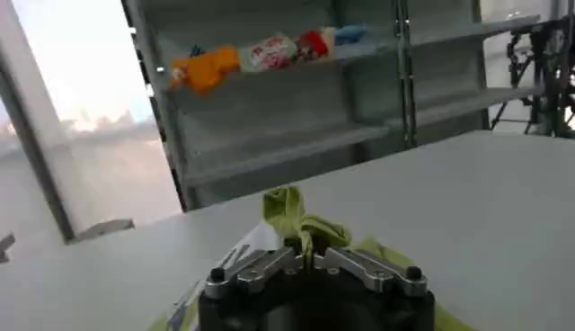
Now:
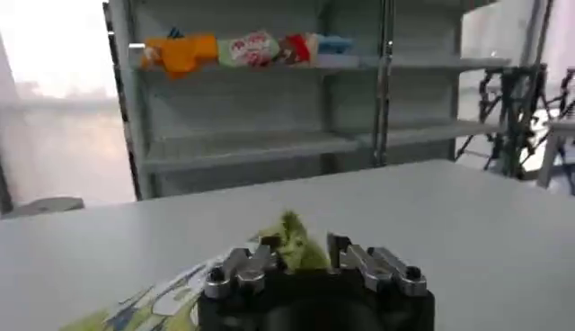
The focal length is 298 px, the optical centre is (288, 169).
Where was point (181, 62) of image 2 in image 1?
[205, 77]
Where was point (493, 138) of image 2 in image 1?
[530, 101]
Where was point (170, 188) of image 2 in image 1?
[209, 198]
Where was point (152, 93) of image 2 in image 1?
[181, 112]
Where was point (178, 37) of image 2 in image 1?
[200, 54]
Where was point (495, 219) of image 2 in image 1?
[551, 182]
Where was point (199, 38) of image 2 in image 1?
[219, 51]
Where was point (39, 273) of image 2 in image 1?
[128, 284]
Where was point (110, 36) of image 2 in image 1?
[141, 63]
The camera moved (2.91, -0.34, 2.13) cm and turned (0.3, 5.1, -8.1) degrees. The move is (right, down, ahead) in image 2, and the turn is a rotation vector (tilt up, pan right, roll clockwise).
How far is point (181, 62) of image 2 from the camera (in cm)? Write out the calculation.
In image 1: (205, 77)
Lens distortion: small
Without the rotation = (205, 77) rotated by (-0.3, -5.1, 8.1) degrees = (190, 63)
Parallax in x = 190 - 181 = 9 px, too small to triangulate
Depth by eye ≈ 99.1 cm
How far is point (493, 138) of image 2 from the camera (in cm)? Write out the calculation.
In image 1: (530, 101)
Lens distortion: small
Without the rotation = (530, 101) rotated by (-0.3, -5.1, 8.1) degrees = (495, 138)
Parallax in x = 495 - 493 = 2 px, too small to triangulate
Depth by eye ≈ 200.6 cm
